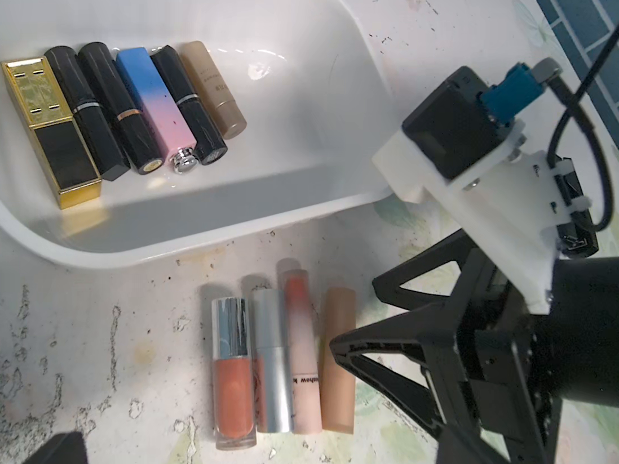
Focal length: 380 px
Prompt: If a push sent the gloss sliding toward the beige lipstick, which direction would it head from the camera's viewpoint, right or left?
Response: Right.

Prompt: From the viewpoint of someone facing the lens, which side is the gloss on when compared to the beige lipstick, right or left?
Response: Right.

